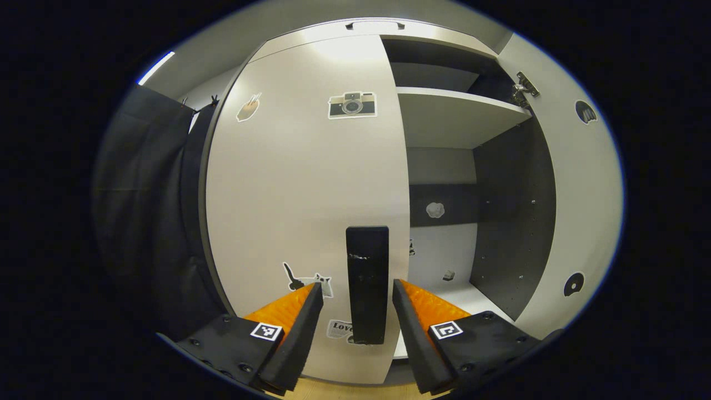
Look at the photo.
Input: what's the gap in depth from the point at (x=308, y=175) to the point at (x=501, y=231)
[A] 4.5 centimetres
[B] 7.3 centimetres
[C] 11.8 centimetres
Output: [C]
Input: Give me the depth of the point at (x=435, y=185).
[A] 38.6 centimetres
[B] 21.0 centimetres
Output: [A]
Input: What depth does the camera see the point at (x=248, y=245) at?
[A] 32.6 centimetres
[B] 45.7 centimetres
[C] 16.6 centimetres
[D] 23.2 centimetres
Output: [C]
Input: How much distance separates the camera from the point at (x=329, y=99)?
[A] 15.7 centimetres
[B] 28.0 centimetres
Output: [A]
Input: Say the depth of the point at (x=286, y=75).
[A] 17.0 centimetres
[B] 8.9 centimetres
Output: [A]
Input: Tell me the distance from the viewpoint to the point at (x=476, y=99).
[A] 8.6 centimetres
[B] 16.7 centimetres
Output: [B]
